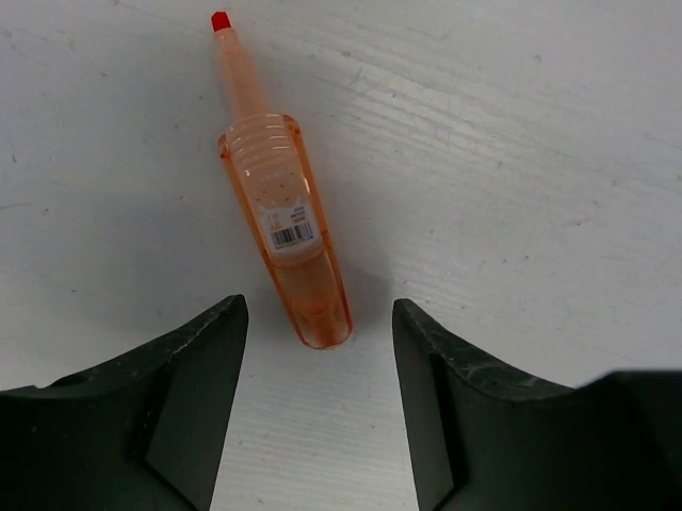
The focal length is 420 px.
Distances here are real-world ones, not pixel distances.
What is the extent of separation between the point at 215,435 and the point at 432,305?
9.2cm

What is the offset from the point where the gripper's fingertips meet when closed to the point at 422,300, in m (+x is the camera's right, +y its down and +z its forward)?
(0.040, -0.001, 0.013)

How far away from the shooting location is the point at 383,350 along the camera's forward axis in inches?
6.64

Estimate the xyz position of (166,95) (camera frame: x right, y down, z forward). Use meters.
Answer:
(-0.053, -0.053, 0.133)

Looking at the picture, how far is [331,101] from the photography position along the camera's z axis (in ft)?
0.45

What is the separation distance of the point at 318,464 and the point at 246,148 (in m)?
0.14

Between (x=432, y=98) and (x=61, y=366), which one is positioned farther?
(x=61, y=366)

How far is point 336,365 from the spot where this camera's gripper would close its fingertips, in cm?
3.4

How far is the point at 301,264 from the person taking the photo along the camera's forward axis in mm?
141

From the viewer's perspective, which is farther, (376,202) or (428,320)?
(376,202)

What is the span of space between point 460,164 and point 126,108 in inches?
4.47

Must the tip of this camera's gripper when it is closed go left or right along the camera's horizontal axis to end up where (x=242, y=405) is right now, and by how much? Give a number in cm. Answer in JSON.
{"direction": "left", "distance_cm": 3.2}

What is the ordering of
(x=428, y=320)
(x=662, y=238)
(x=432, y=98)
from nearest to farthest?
(x=428, y=320)
(x=432, y=98)
(x=662, y=238)

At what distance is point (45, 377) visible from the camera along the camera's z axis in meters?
0.16

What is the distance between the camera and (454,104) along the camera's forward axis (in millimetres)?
140

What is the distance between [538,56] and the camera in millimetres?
137

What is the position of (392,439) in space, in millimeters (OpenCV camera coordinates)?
(26, 79, 183)

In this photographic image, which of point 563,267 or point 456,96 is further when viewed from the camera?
point 563,267

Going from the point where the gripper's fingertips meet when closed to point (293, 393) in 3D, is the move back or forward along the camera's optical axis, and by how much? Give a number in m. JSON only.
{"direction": "forward", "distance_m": 0.023}

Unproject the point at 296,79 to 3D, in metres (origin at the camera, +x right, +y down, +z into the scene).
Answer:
(-0.012, -0.058, 0.134)

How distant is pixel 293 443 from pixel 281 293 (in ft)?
0.25

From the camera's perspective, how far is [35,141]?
135 millimetres

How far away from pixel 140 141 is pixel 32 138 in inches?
1.36

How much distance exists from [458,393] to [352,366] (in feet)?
0.34

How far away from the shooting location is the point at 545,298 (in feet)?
0.54

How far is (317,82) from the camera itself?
0.443 feet

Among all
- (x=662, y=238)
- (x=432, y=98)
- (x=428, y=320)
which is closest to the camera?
(x=428, y=320)
